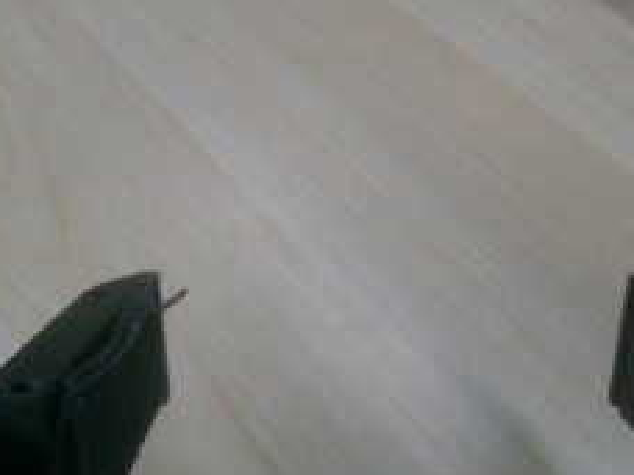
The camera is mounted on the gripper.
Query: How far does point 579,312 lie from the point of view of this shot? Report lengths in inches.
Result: approximately 5.4 inches
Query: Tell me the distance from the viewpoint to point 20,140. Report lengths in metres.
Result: approximately 0.168 metres
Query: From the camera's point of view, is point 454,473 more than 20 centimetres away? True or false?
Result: false
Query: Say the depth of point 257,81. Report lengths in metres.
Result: approximately 0.178 metres
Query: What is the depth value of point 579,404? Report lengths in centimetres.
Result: approximately 12.6 centimetres
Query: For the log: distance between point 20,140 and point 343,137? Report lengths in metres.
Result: approximately 0.088 metres
